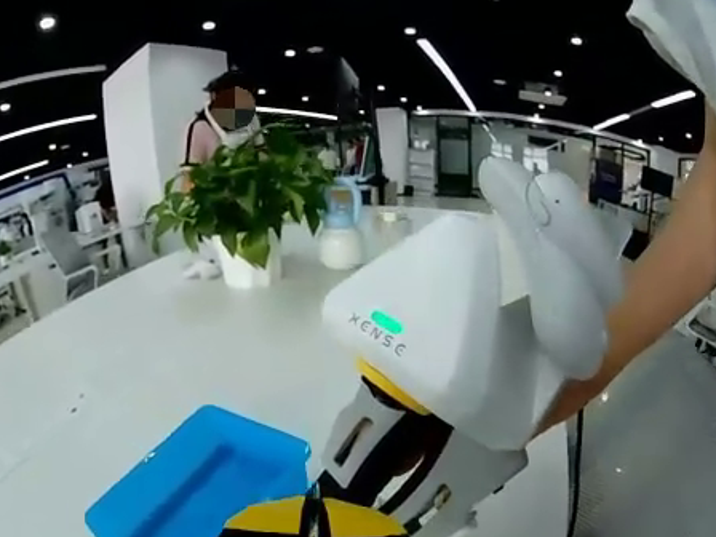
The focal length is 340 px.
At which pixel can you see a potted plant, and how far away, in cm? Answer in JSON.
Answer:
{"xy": [245, 198], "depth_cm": 55.0}

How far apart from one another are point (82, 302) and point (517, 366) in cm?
104.1

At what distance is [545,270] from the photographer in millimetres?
71

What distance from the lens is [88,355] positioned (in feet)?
1.502

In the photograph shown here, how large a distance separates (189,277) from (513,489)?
84.2 cm

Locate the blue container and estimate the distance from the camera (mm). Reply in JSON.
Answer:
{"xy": [189, 494], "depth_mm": 225}

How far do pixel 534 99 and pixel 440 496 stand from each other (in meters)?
5.954

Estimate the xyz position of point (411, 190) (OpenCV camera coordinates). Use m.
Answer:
(0.953, -1.381, 5.818)

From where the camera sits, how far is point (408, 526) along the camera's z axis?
4.34 inches

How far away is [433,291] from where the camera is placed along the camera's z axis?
0.081 metres

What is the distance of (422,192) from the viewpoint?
581.6cm

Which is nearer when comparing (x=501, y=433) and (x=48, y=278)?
(x=501, y=433)

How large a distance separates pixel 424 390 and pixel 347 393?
1.068ft

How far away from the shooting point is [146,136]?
7.670 ft

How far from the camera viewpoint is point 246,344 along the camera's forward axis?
1.600ft

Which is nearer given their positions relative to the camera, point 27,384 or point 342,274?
point 27,384

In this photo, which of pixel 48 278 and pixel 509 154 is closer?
pixel 48 278

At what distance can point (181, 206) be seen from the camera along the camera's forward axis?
58.8 cm

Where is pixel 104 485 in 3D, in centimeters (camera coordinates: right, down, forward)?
(-26.0, 21.3, 21.9)
